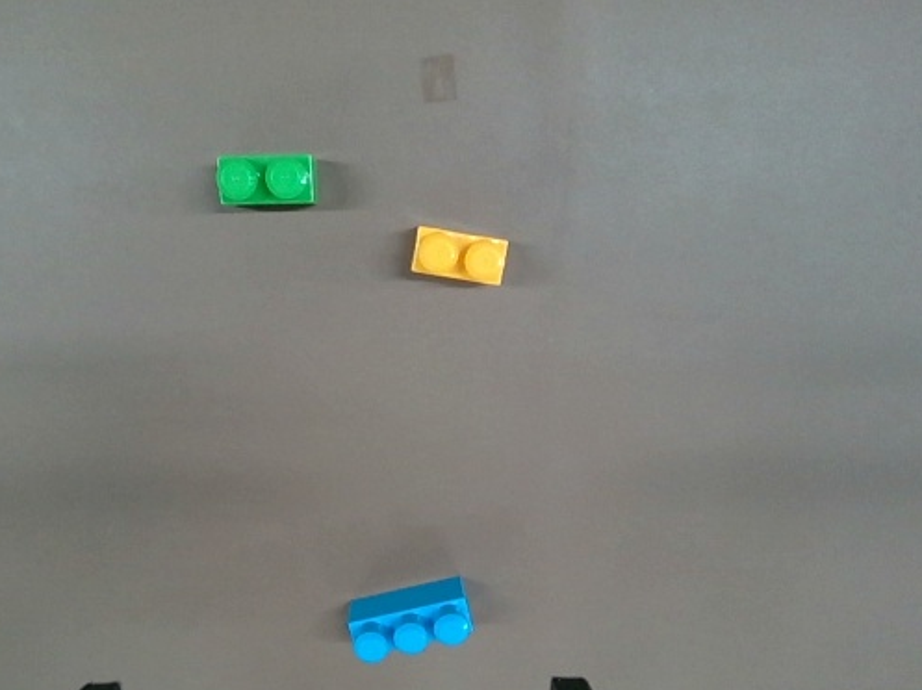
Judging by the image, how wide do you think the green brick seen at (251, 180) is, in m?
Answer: 0.031m
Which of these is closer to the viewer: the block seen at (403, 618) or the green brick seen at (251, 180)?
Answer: the green brick
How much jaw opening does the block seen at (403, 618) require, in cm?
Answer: 5.3cm
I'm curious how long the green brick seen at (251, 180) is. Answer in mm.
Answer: 63mm
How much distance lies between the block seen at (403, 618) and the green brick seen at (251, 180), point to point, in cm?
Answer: 33.7cm
